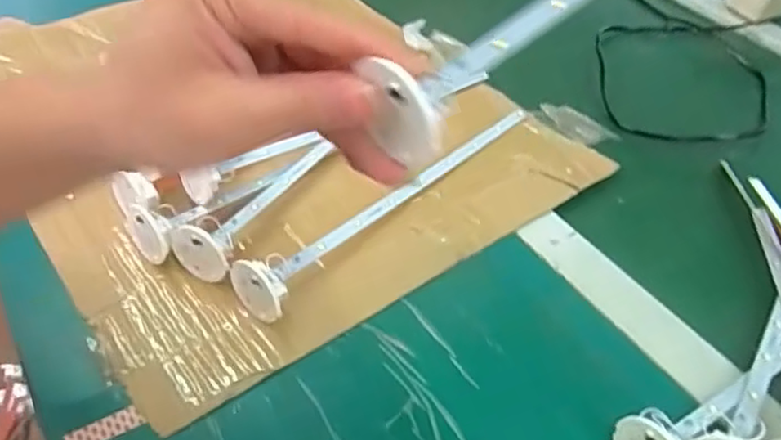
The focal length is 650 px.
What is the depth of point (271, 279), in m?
0.437
